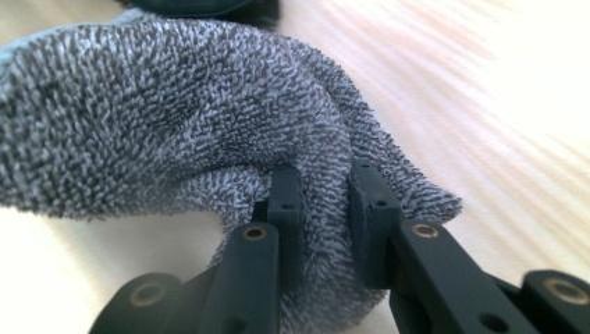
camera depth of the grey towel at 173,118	8 cm
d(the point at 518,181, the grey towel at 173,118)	14 cm
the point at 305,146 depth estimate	9 cm
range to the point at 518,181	13 cm
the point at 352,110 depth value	10 cm
